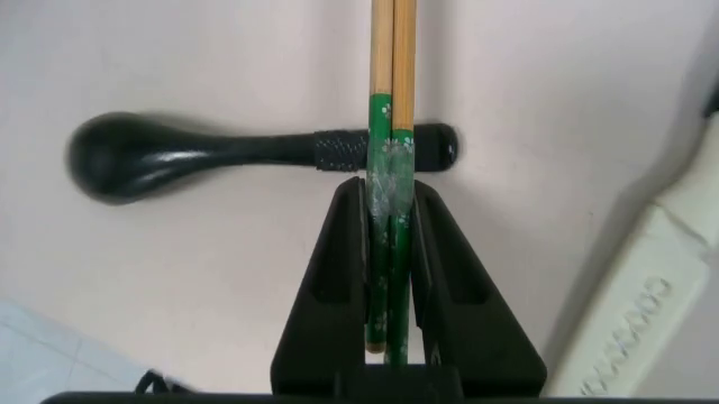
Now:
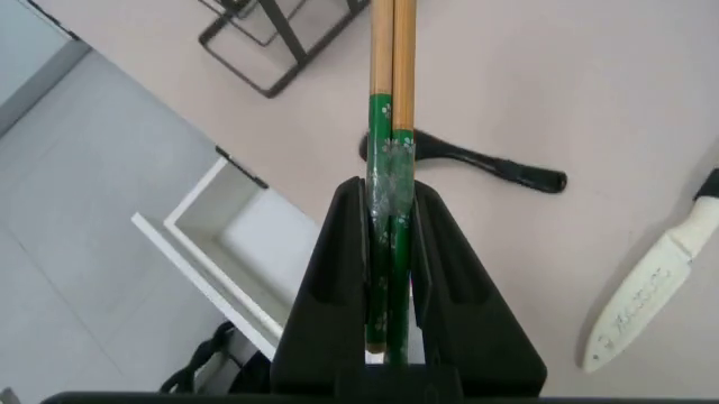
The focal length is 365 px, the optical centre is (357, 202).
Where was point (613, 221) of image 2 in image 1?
[563, 196]
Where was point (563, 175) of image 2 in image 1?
[458, 133]
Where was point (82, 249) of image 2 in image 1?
out of view
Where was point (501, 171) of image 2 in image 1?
[341, 156]
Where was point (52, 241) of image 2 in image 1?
out of view
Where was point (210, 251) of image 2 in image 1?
hidden
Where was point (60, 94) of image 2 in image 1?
out of view
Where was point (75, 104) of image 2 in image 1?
out of view
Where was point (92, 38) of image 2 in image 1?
out of view
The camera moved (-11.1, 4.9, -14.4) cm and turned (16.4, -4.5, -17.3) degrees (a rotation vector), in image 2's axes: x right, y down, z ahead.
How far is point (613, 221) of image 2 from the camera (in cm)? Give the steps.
In image 1: (563, 196)
Lens distortion: small
With the camera's turn undone = (563, 196) rotated by (-16.4, 4.5, 17.3) degrees = (592, 379)
Parallax in y = 379 - 221 = 158 px
Pixels from centre = 379 - 202 = 177 px
Depth = (focal length × move down - pixels from centre × move ahead) / parallax = (365 × 4.9 - 177 × (-14.4)) / 158 = (1788.5 - (-2548.8)) / 158 = 4337.3 / 158 = 27.5 cm
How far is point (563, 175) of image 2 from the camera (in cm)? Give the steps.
In image 1: (458, 133)
Lens distortion: small
With the camera's turn undone = (458, 133) rotated by (-16.4, 4.5, 17.3) degrees = (490, 275)
Parallax in y = 275 - 175 = 100 px
Pixels from centre = 275 - 202 = 73 px
Depth = (focal length × move down - pixels from centre × move ahead) / parallax = (365 × 4.9 - 73 × (-14.4)) / 100 = (1788.5 - (-1051.2)) / 100 = 2839.7 / 100 = 28.4 cm
